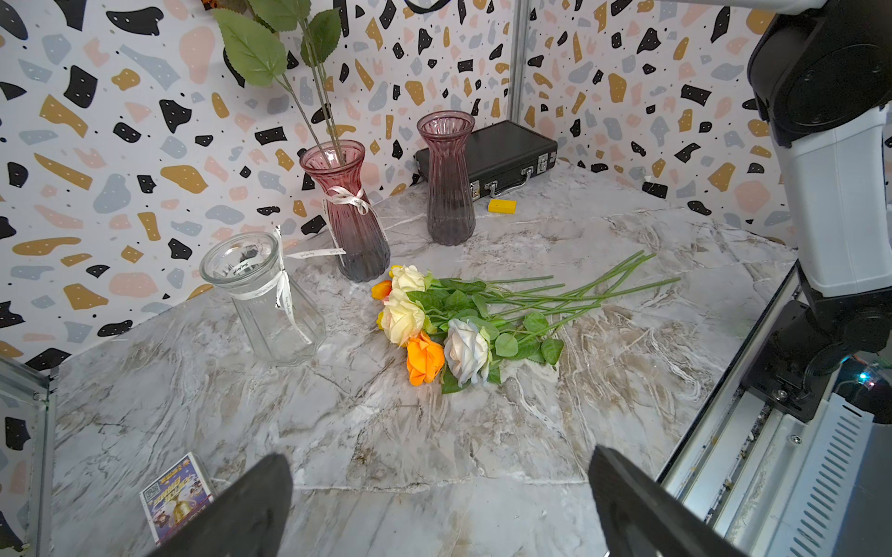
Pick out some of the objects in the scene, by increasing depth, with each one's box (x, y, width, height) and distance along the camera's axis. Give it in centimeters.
white rose: [444, 319, 45, 65], 40.0 cm
clear glass vase: [200, 232, 125, 133], 40.5 cm
green leafy stem: [212, 0, 133, 166], 40.9 cm
orange rose: [407, 331, 38, 56], 43.0 cm
white rose: [380, 289, 45, 57], 43.6 cm
white rose: [392, 266, 34, 26], 48.2 cm
green leafy stem: [407, 251, 273, 142], 49.2 cm
clear glass vase: [300, 140, 90, 142], 54.7 cm
orange rose: [371, 280, 21, 20], 54.7 cm
clear glass vase: [417, 111, 59, 135], 60.0 cm
yellow block: [488, 199, 29, 15], 69.4 cm

